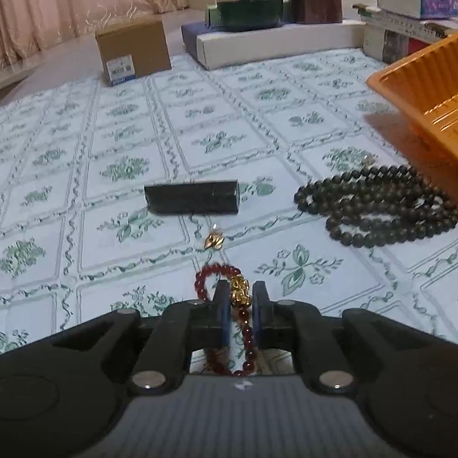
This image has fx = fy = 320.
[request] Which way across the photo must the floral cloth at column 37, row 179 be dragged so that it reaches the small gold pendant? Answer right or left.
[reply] right
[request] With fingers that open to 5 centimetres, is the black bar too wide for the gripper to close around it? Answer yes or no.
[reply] no
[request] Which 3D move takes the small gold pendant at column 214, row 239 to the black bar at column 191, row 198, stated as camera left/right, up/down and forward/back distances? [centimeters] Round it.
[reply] left: 2 centimetres / up: 3 centimetres / forward: 2 centimetres
